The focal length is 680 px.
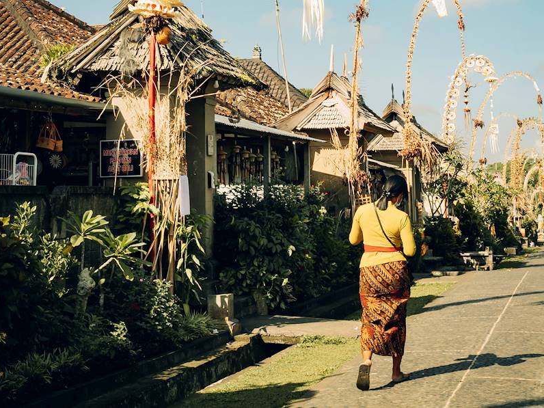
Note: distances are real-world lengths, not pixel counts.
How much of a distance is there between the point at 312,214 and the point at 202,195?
304 centimetres

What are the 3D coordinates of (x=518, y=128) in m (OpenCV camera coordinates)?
(13.36, -4.08, 36.81)

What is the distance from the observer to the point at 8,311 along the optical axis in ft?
18.6

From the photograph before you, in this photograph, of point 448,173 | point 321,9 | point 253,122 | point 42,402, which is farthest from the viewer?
point 448,173

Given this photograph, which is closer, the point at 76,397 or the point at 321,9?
the point at 76,397

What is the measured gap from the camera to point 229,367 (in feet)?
27.9

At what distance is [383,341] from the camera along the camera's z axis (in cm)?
657

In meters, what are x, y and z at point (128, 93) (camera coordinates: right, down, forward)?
(-2.02, -1.56, 9.53)

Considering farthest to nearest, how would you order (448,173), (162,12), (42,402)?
(448,173)
(162,12)
(42,402)

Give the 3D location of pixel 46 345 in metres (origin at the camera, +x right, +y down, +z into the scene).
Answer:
(-2.14, 1.34, 6.43)

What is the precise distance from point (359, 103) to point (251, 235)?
33.8 feet

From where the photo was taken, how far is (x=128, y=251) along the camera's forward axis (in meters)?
8.09

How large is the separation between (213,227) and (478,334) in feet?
15.5

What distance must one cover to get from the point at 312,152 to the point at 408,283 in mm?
14059

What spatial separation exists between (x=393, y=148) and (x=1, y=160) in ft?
64.5

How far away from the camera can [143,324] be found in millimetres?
7646

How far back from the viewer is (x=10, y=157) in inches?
489

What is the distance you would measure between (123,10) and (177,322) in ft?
20.9

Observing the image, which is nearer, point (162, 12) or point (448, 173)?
point (162, 12)

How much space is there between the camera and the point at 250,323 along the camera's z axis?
10218 millimetres

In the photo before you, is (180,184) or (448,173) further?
(448,173)

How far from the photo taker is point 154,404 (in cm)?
676

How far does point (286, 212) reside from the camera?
12.0m
